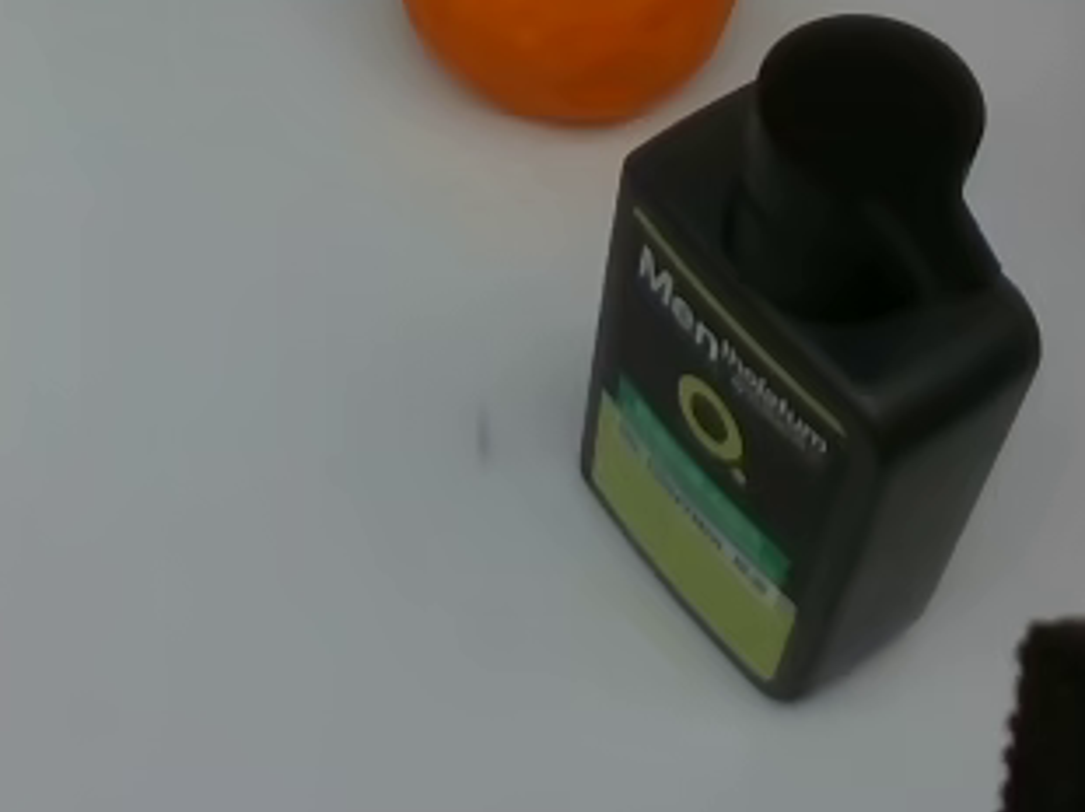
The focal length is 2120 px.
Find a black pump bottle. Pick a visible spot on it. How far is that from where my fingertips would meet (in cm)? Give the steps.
Where the fingertips would meet: pixel (424, 702), depth ≈ 12.4 cm
Black pump bottle: pixel (813, 379), depth ≈ 31.6 cm
Forward = object depth - fingertip depth = 31.6 - 12.4 = 19.2 cm
Right of the fingertips ≈ 6.3 cm
Down from the fingertips ≈ -0.1 cm
Straight-line distance = sqrt(forward^2 + right^2 + down^2) = sqrt(19.2^2 + 6.3^2 + (-0.1)^2) = 20.2 cm
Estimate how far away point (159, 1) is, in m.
0.49
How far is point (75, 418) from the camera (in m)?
0.42
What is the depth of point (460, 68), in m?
0.46
